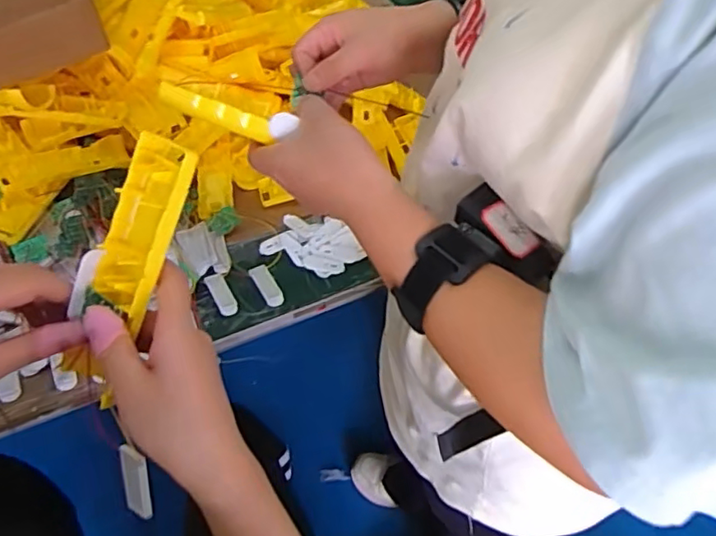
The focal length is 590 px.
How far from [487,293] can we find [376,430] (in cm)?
110.1

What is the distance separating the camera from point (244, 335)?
66.0 cm

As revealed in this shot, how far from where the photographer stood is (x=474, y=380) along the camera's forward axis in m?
0.316

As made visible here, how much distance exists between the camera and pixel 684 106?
231 millimetres

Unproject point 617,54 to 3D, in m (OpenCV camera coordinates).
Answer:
(0.113, -0.093, 0.255)

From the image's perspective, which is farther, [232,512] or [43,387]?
[43,387]

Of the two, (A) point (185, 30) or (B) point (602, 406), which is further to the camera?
(A) point (185, 30)

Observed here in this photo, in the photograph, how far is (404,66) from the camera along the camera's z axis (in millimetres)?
503

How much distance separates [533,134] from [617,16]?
6.9 centimetres

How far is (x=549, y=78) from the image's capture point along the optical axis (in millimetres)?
293

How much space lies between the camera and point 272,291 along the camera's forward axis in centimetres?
69.1

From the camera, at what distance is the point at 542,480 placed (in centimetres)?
49.7

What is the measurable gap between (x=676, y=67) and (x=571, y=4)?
0.239ft

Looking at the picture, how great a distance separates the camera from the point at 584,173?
0.288 m

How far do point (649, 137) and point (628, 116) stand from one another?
0.017 meters

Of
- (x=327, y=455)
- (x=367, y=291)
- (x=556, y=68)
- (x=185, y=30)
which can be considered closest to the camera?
(x=556, y=68)

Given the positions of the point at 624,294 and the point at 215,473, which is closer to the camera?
the point at 624,294

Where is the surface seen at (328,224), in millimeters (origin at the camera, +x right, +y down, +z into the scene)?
(-38, -56, 752)

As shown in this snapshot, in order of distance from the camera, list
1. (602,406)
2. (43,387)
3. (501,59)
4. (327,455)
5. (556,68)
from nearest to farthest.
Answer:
(602,406)
(556,68)
(501,59)
(43,387)
(327,455)

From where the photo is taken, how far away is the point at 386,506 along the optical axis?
49.97 inches

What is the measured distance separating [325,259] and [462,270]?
0.408 m

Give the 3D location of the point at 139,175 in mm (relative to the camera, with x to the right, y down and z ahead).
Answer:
(-130, -55, 350)

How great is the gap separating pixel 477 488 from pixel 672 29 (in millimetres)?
416
